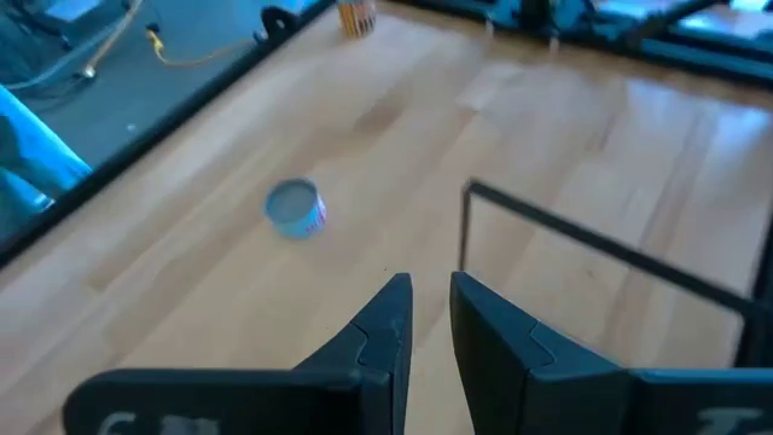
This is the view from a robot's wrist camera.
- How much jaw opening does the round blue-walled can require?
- That'd be about 63 millimeters.
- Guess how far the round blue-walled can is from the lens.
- Close to 448 millimeters.
